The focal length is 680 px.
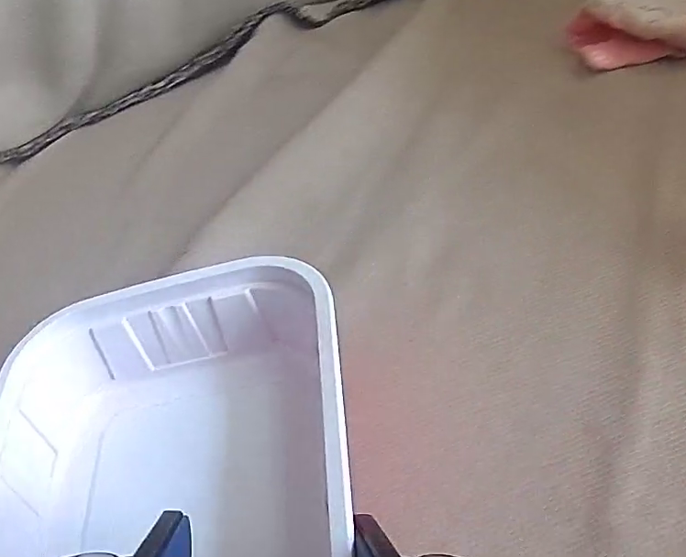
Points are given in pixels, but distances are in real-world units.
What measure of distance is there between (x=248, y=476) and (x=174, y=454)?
0.084 feet

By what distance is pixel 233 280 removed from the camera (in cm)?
19.3

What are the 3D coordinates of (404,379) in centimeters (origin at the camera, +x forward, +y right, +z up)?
(21.6, 2.0, -3.2)

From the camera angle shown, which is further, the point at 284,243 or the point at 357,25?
the point at 357,25

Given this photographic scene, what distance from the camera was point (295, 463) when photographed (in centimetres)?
17.2

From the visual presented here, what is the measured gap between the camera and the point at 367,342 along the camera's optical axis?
233 millimetres

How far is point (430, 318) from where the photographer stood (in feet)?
0.757

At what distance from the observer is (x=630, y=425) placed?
0.179m

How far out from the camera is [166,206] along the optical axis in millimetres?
353

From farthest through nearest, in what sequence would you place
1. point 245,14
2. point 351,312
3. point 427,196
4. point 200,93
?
point 245,14 > point 200,93 > point 427,196 > point 351,312

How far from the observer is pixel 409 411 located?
20.7cm

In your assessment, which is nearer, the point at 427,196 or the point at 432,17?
the point at 427,196

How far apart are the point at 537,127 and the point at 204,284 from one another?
0.174m

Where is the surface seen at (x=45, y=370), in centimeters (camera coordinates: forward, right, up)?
(19.2, -8.9, -2.6)

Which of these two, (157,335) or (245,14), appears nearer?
(157,335)

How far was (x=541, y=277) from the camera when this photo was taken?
0.228 metres

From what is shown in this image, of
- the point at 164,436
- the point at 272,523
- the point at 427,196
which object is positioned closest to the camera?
the point at 272,523

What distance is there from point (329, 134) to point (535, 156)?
0.101 meters

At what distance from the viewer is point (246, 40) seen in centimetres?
50.9

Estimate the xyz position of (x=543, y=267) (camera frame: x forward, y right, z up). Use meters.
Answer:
(0.231, 0.069, 0.005)

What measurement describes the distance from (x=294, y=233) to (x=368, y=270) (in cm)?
4.6

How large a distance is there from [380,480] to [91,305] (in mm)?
100

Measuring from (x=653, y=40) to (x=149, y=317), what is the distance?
0.271 meters
